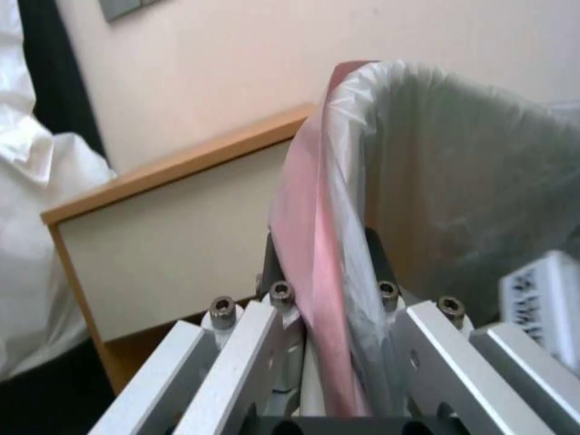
Input: From this vantage point, how far off is the spot at <84, 310>?
Output: Seen from the camera, the spot at <84, 310> lies at a depth of 42.4 cm.
Input: I'm trying to figure out how much farther back the spot at <175, 19> is than the spot at <243, 193>. Any idea?
Output: Along the optical axis, the spot at <175, 19> is offset behind the spot at <243, 193> by 25.1 cm.
Input: How far back from the lens is the spot at <414, 39>?
Output: The distance between the lens and the spot at <414, 39> is 63.5 cm.
